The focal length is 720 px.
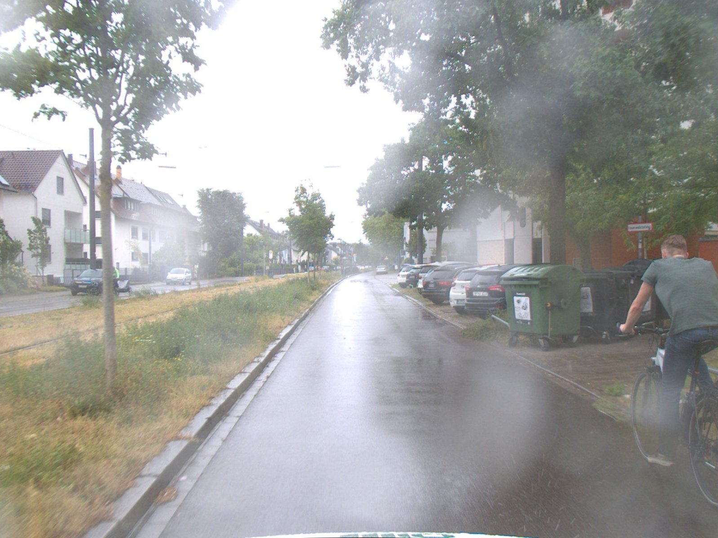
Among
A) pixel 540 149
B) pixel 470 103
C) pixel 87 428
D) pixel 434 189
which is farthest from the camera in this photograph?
pixel 434 189

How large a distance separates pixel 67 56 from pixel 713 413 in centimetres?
599

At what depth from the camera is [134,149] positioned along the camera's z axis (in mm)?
7493

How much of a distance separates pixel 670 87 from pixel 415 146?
103 feet

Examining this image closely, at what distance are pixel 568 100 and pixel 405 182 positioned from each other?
25.3 meters

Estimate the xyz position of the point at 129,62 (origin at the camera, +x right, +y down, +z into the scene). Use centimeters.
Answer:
(-226, -193, 709)

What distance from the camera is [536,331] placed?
1296 cm

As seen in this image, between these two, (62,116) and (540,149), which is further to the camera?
(540,149)

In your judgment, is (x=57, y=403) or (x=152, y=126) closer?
(x=152, y=126)

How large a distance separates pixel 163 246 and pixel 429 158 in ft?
153

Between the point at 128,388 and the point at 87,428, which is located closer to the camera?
the point at 87,428

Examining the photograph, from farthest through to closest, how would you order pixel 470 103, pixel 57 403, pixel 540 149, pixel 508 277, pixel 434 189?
pixel 434 189 > pixel 470 103 > pixel 540 149 > pixel 508 277 > pixel 57 403

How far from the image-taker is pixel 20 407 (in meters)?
7.62

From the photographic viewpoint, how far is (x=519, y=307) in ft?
43.8

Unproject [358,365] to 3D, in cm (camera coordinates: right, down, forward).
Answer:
(-1, 142, 1122)

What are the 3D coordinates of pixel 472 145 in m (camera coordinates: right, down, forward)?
(2.84, -2.94, 18.10)

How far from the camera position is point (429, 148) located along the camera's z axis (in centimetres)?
3882

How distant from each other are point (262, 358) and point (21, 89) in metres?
5.92

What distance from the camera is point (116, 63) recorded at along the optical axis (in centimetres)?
747

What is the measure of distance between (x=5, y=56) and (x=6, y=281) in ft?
135

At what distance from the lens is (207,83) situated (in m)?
7.92

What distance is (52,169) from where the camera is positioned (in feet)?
196

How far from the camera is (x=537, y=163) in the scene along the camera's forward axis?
59.4ft
